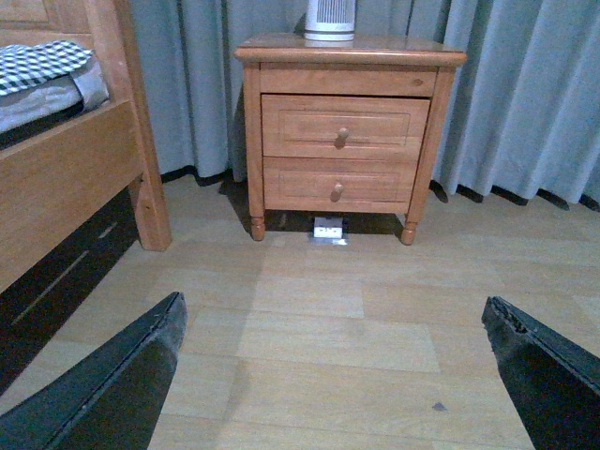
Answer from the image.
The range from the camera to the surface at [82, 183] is 64.5 cm.
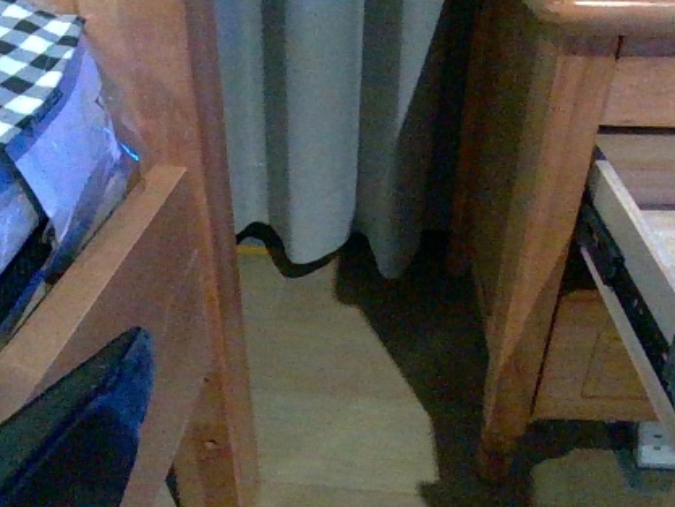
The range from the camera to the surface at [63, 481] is 7.9 cm.
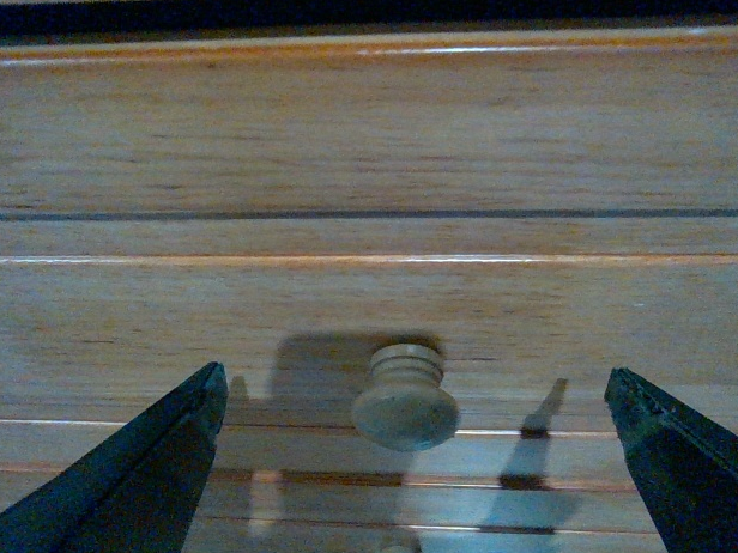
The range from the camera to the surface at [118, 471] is 6.9 cm.
